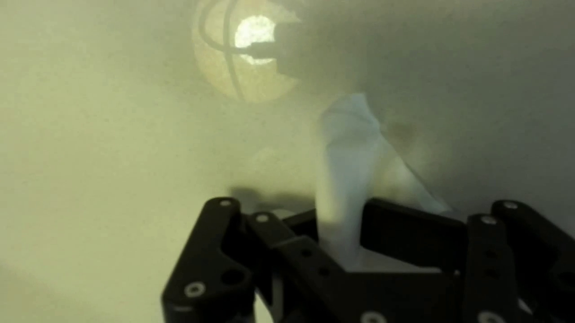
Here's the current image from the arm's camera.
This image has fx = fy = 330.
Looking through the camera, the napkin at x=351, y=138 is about 13 centimetres away.
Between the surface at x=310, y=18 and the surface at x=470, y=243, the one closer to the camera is the surface at x=470, y=243.
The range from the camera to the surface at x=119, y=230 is 16 centimetres.
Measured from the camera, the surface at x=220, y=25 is 13 centimetres away.
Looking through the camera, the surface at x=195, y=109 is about 14 centimetres away.
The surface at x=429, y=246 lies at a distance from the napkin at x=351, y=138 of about 5 centimetres.
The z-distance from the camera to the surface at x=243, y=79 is 13 centimetres.
